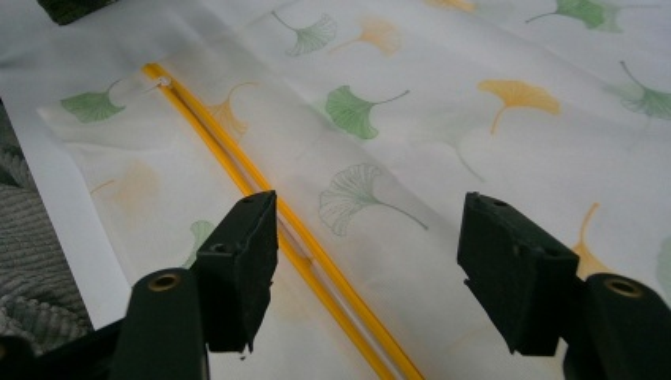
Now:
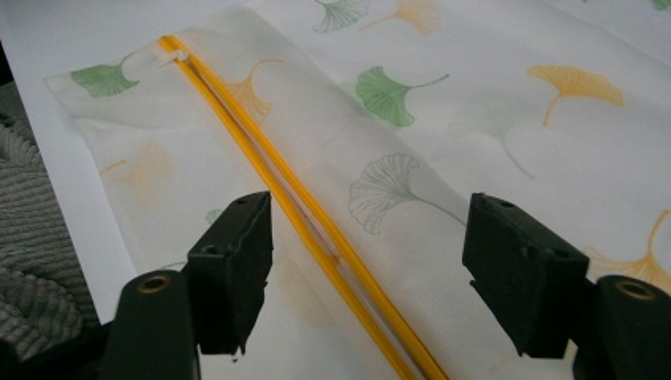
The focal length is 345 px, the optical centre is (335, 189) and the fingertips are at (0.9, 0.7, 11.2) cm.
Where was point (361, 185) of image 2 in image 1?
[330, 193]
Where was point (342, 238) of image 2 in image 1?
[314, 241]
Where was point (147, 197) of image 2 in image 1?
[136, 213]
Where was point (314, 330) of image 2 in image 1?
[291, 324]
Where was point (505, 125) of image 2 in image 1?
[458, 135]
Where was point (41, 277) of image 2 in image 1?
[54, 304]
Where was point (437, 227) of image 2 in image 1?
[397, 228]
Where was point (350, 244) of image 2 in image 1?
[321, 246]
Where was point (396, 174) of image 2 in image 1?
[361, 182]
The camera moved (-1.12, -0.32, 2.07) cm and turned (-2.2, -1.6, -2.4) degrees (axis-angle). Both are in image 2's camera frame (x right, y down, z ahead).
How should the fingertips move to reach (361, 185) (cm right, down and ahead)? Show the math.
In image 1: (330, 193)
Lens distortion: small
Without the rotation = (330, 193) rotated by (2.2, 1.6, 2.4) degrees = (340, 180)
Shift in x = 340 - 361 = -21 px
Pixels from centre = 340 - 335 = 5 px
Depth = (focal length * move right - pixels from centre * move ahead) / shift = (345 * (-1.12) - 5 * 2.07) / (-21) = (-386.4 - 10.35) / (-21) = -396.75 / (-21) = 18.9 cm
Right of the camera = (x - centre x) * depth / focal length = (361 - 335) * 18.9 / 345 = 1.4 cm
Down from the camera = (y - centre y) * depth / focal length = (185 - 189) * 18.9 / 345 = -0.2 cm
From the fingertips = (right, down, depth) - fingertips = (1.4, -0.2, 18.9) - (0.9, 0.7, 11.2) = (0.5, -0.9, 7.7) cm
Between the fingers? no
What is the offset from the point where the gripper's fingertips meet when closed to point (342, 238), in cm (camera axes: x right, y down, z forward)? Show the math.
In image 1: (314, 241)
Lens distortion: small
Without the rotation = (314, 241) rotated by (2.2, 1.6, 2.4) degrees = (322, 227)
Shift in x = 322 - 342 = -20 px
Pixels from centre = 322 - 335 = -13 px
Depth = (focal length * move right - pixels from centre * move ahead) / shift = (345 * (-1.12) - (-13) * 2.07) / (-20) = (-386.4 - (-26.91)) / (-20) = -359.49 / (-20) = 18.0 cm
Right of the camera = (x - centre x) * depth / focal length = (342 - 335) * 18.0 / 345 = 0.4 cm
Down from the camera = (y - centre y) * depth / focal length = (238 - 189) * 18.0 / 345 = 2.6 cm
From the fingertips = (right, down, depth) - fingertips = (0.4, 2.6, 18.0) - (0.9, 0.7, 11.2) = (-0.5, 1.9, 6.8) cm
Between the fingers? no
